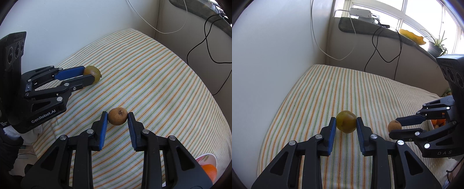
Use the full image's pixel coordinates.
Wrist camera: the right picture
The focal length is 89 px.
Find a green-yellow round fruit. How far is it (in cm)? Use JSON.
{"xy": [346, 121], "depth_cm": 11.5}
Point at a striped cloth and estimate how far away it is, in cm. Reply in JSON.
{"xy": [333, 90], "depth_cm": 20.4}
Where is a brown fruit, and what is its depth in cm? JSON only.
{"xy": [393, 125], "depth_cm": 12.8}
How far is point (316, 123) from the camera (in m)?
0.141
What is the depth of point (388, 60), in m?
0.418
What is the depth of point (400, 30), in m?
0.388
